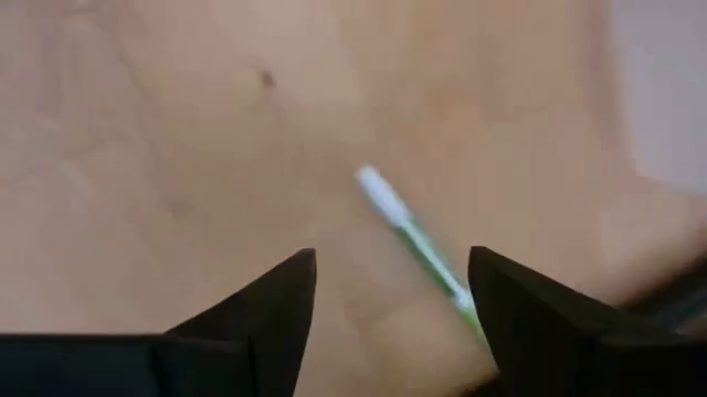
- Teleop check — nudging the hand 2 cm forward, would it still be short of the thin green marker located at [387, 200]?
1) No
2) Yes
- 2) Yes
